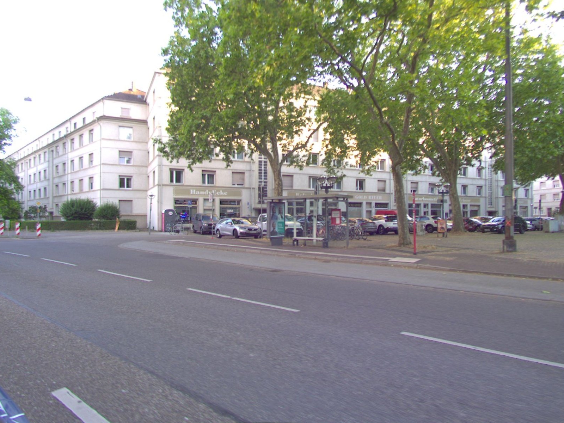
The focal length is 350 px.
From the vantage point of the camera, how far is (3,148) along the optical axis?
160 feet

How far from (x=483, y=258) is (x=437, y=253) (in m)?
1.96

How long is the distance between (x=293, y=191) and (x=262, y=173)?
4.53 m

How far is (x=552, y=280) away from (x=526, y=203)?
227ft

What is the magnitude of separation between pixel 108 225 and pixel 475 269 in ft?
111

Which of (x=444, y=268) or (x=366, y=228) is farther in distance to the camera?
(x=366, y=228)

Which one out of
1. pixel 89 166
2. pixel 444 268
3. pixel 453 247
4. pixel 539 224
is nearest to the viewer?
pixel 444 268

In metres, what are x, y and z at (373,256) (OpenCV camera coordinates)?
(3.57, 1.70, 13.95)

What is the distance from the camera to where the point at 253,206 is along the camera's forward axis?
1633 inches

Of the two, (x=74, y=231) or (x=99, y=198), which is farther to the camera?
(x=99, y=198)

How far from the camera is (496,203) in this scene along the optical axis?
2482 inches

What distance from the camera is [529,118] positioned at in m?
22.5

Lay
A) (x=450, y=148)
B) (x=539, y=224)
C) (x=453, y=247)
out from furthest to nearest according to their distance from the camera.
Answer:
1. (x=539, y=224)
2. (x=450, y=148)
3. (x=453, y=247)

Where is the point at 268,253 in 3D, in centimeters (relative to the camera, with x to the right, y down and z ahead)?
(-63, 183, 1586)

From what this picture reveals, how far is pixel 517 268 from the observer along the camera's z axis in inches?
430

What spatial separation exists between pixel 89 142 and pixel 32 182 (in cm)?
2918

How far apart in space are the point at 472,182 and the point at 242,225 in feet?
165

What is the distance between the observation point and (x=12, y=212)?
4852cm

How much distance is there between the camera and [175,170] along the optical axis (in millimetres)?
37384

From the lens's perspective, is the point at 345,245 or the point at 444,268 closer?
the point at 444,268

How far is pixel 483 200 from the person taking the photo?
61344mm

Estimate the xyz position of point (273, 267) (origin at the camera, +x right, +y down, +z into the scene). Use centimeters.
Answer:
(-31, 186, 1216)

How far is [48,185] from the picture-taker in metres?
57.5
